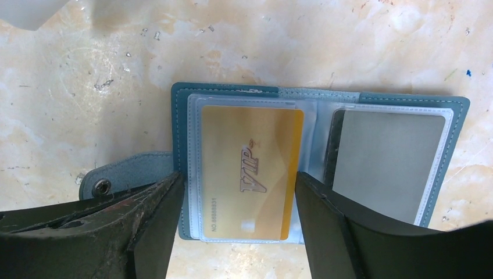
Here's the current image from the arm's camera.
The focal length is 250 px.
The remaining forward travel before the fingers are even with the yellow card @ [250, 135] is 0.01 m.
